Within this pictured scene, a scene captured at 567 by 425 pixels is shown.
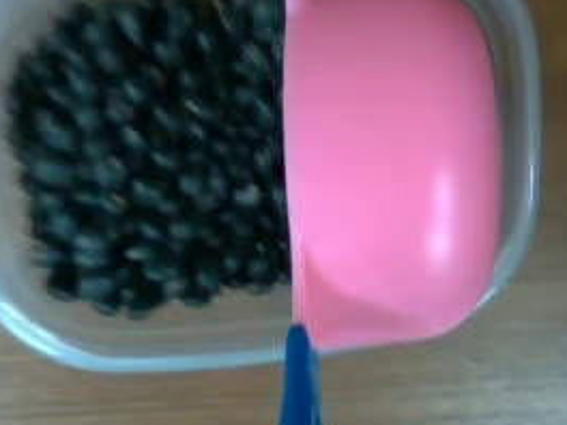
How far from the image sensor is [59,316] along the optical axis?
0.200m

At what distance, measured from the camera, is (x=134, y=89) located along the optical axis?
203 mm

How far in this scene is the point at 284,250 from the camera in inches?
8.42

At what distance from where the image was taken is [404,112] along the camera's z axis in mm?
114

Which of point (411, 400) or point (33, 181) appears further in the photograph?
point (411, 400)

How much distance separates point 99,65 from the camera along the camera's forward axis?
0.203 meters

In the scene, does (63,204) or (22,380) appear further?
(22,380)

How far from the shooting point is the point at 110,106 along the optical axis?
8.02 inches

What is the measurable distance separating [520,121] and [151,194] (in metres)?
0.111

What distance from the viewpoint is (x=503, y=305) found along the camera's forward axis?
0.284m

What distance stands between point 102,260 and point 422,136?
0.124 meters

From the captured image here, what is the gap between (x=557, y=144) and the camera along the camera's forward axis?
27.1 cm

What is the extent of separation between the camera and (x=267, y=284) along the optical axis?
21.9 centimetres

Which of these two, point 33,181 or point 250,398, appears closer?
point 33,181

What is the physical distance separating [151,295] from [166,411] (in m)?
0.089

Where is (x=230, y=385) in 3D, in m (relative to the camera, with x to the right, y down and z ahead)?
(-0.021, 0.070, 0.282)

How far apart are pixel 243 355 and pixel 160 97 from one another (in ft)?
0.257

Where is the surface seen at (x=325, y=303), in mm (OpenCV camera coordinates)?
(7, 15, 117)

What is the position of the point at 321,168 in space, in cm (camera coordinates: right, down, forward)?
(0.6, -0.7, 11.4)

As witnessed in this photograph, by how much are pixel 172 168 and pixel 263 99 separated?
33mm

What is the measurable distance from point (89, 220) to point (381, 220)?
4.67 inches
